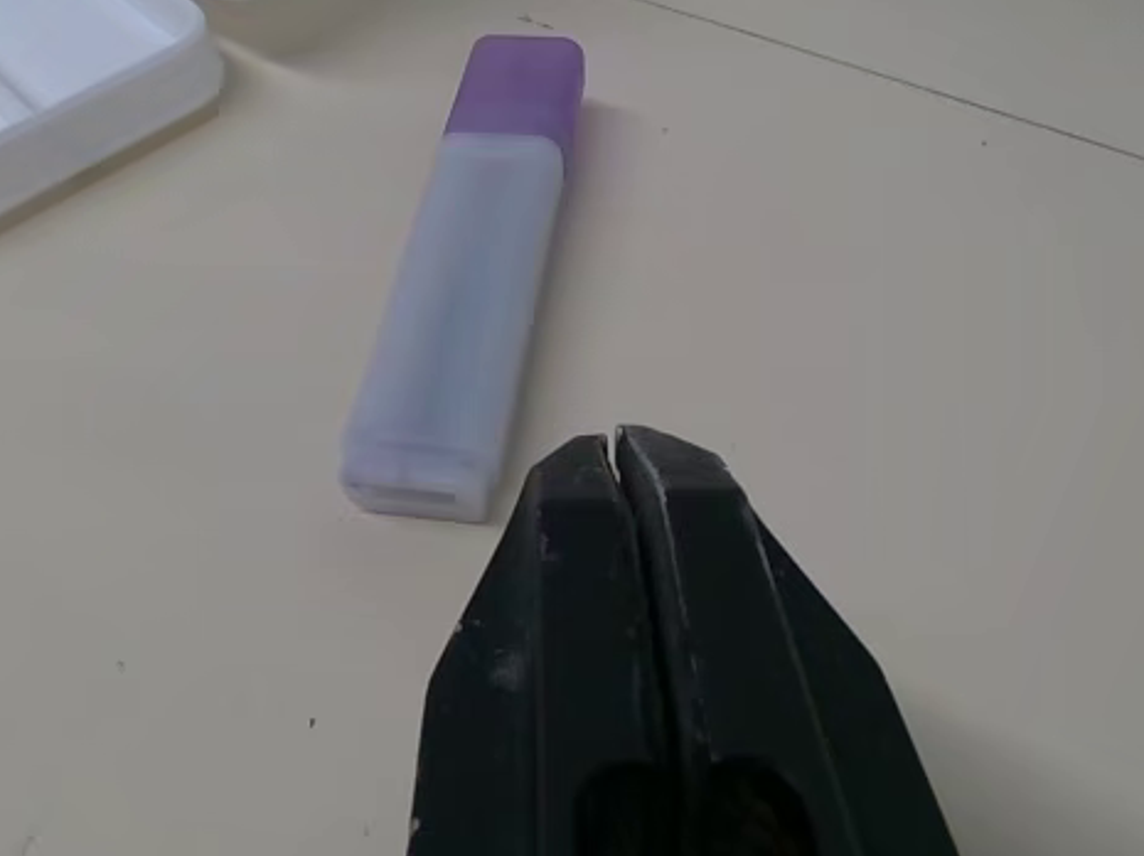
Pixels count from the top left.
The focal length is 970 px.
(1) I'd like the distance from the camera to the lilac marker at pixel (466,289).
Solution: 0.175 meters
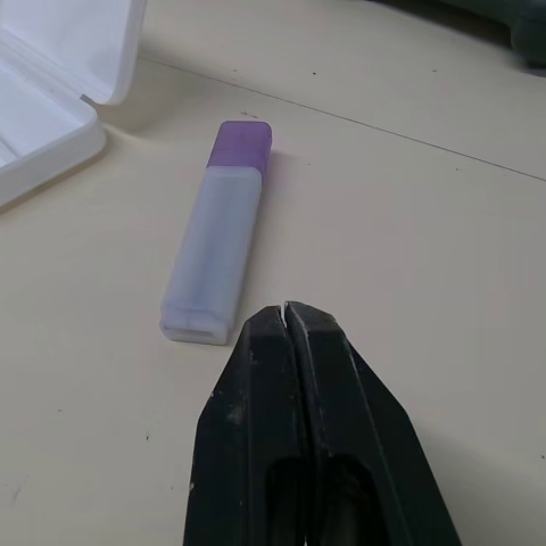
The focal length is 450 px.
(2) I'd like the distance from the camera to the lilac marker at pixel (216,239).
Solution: 0.172 meters
